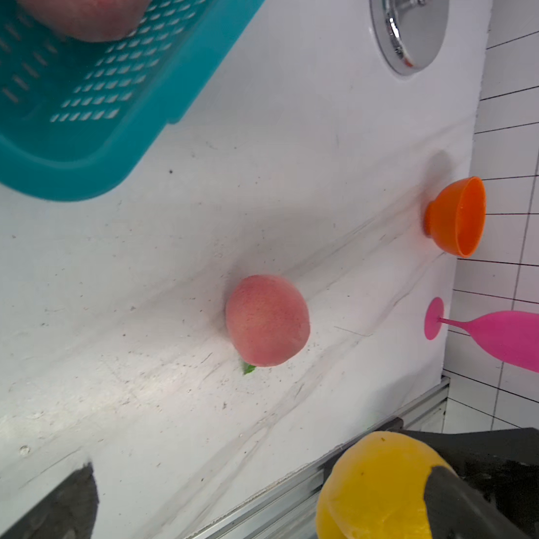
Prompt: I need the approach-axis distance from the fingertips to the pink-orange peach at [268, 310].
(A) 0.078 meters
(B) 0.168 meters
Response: B

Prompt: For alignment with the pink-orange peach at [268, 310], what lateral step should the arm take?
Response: right 0.012 meters

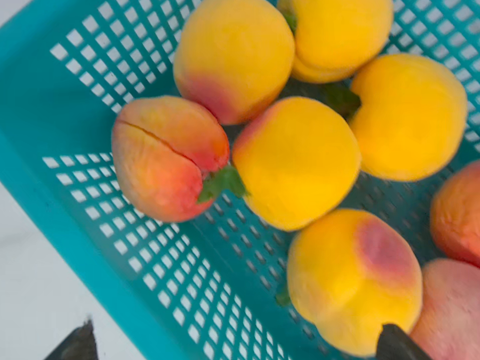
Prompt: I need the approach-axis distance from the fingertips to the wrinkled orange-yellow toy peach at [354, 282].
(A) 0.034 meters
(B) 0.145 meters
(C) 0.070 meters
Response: C

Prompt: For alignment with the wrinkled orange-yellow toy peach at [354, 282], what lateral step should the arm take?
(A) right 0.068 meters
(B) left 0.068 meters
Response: A

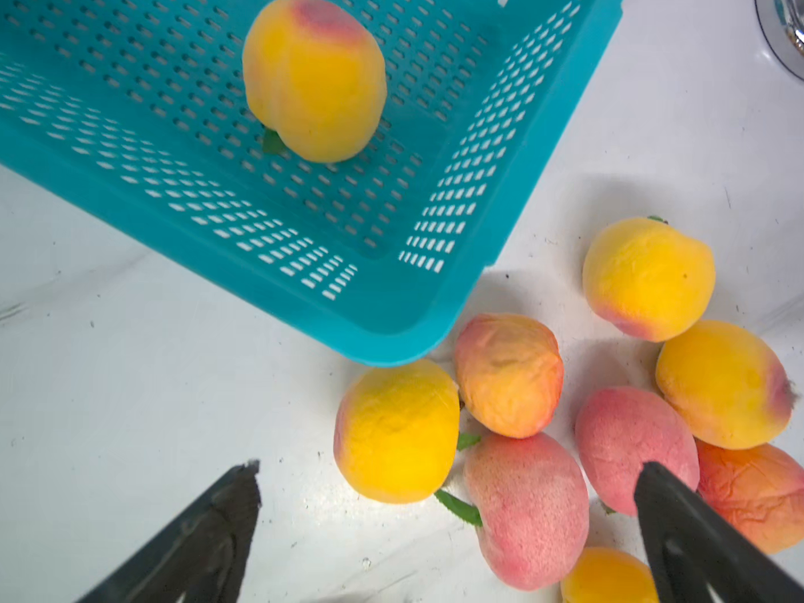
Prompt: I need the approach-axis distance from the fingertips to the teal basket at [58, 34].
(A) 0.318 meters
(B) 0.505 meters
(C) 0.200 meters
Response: C

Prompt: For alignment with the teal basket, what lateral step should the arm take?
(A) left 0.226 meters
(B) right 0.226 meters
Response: A

